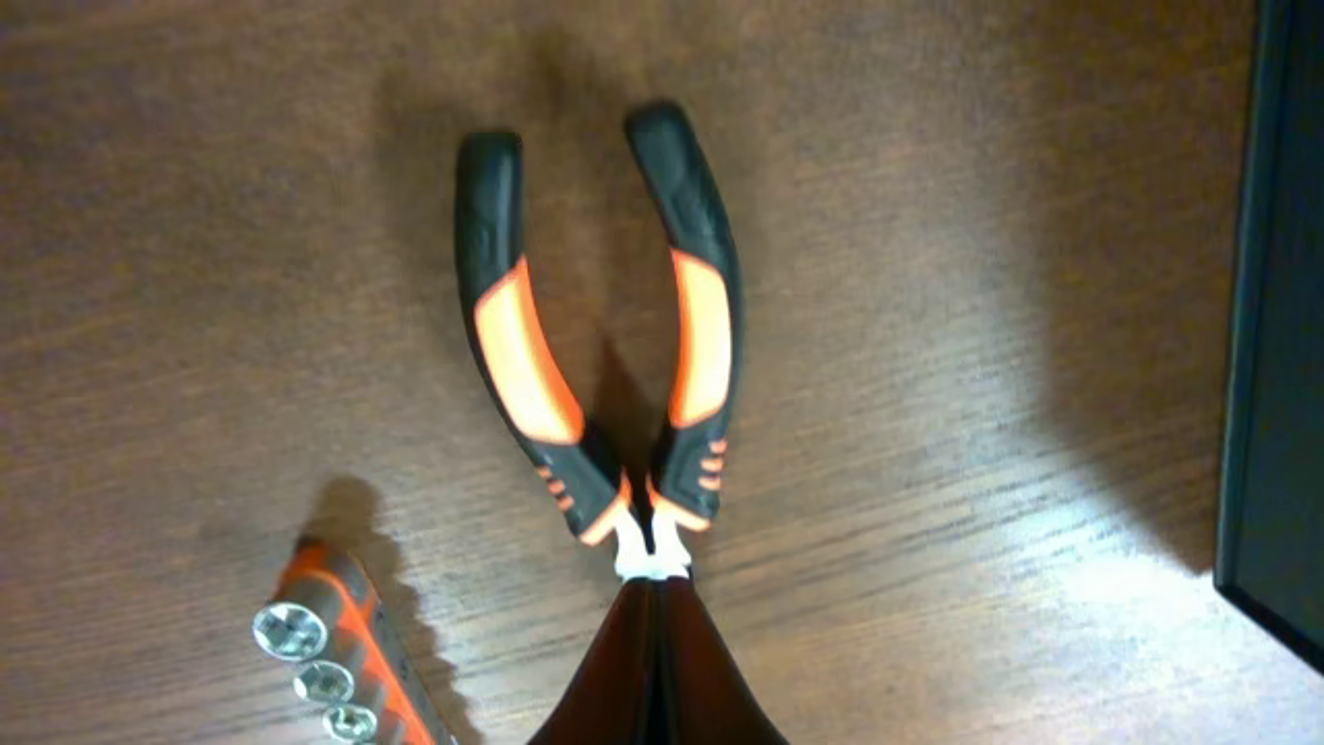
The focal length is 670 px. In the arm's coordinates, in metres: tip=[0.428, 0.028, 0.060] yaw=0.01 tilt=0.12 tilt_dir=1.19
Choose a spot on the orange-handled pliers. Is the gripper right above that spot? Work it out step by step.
Orange-handled pliers: pixel (559, 435)
Going straight down, the gripper lands at: (646, 416)
Gap right in the picture ≈ -0.019 m
Gap up in the picture ≈ 0.003 m
Picture right, in the arm's axes = (cos(yaw), sin(yaw)) = (cos(0.01), sin(0.01)) = (1.000, 0.010)
Picture up, in the arm's axes = (-sin(yaw), cos(yaw)) = (-0.010, 1.000)
Move = gap right × picture right + gap up × picture up = -0.019 × (1.000, 0.010) + 0.003 × (-0.010, 1.000) = (-0.019, 0.003) m
Target = tip + move = (0.428, 0.028) + (-0.019, 0.003) = (0.409, 0.031) m
Length of the move = √((-0.019)² + 0.003²) = 0.019 m
Lined up (within 0.02 m)? 0.019 < 0.02, so yes
